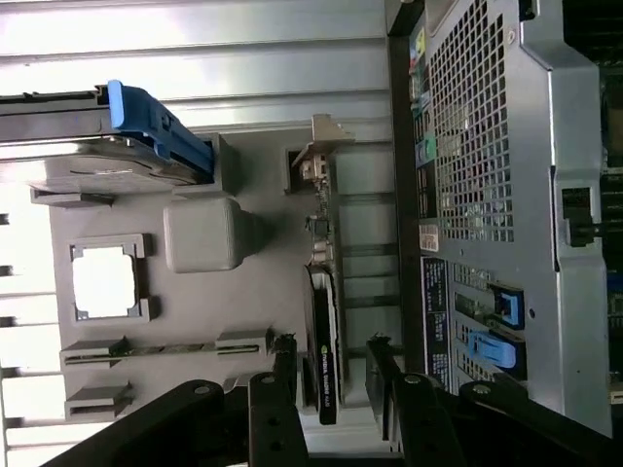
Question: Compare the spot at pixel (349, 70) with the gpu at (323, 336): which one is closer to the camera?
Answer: gpu at (323, 336)

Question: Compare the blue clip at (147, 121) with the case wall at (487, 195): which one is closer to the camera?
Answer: blue clip

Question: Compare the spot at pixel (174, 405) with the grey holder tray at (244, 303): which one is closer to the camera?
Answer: spot at pixel (174, 405)

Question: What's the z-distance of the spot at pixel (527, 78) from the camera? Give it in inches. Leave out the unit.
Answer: 5.4

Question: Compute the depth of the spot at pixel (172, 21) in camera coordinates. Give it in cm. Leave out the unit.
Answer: 29.2

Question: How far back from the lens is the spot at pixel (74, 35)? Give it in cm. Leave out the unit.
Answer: 29.4

